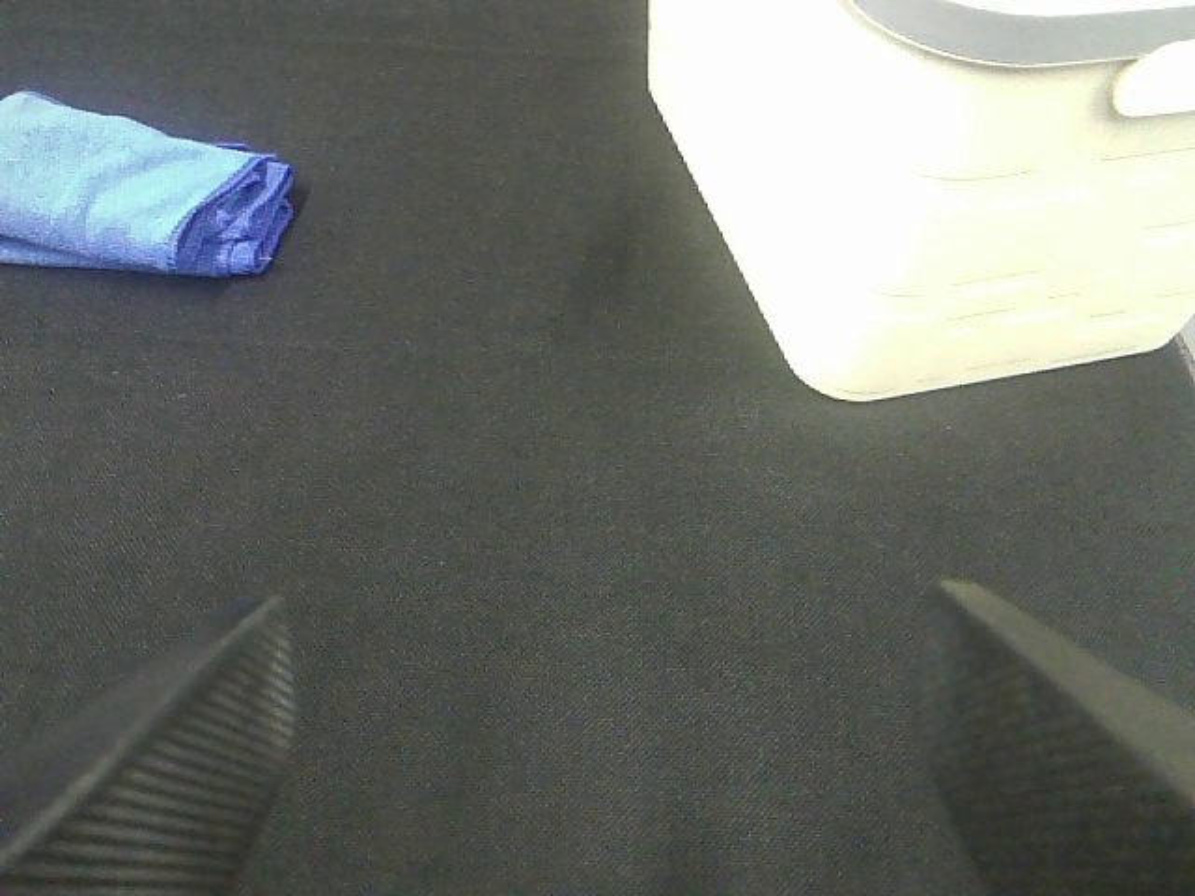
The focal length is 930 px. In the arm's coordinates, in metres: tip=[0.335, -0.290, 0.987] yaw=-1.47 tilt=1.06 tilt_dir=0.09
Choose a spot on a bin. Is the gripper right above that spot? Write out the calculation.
Bin: at (934, 208)
Spot straight below the gripper: below the image
Gap right in the image ≈ 0.132 m
Gap up in the image ≈ 0.229 m
Image right, in the arm's axes = (cos(yaw), sin(yaw)) = (cos(-1.47), sin(-1.47)) = (0.101, -0.995)
Image up, in the arm's axes = (-sin(yaw), cos(yaw)) = (0.995, 0.101)
Move = gap right * image right + gap up * image up = 0.132 * (0.101, -0.995) + 0.229 * (0.995, 0.101) = (0.241, -0.108) m
New position = tip + move = (0.335, -0.290) + (0.241, -0.108) = (0.576, -0.398) m
Length of the move = sqrt(0.241^2 + (-0.108)^2) = 0.264 m
Lined up (within 0.02 m)? 0.264 >= 0.02, so no
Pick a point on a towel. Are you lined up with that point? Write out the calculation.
Towel: at (140, 187)
Spot straight below the gripper: below the image
Gap right in the image ≈ -0.219 m
Gap up in the image ≈ 0.341 m
Image right, in the arm's axes = (cos(yaw), sin(yaw)) = (cos(-1.47), sin(-1.47)) = (0.101, -0.995)
Image up, in the arm's axes = (-sin(yaw), cos(yaw)) = (0.995, 0.101)
Move = gap right * image right + gap up * image up = -0.219 * (0.101, -0.995) + 0.341 * (0.995, 0.101) = (0.317, 0.252) m
New position = tip + move = (0.335, -0.290) + (0.317, 0.252) = (0.652, -0.038) m
Length of the move = sqrt(0.317^2 + 0.252^2) = 0.405 m
Lined up (within 0.02 m)? 0.405 >= 0.02, so no
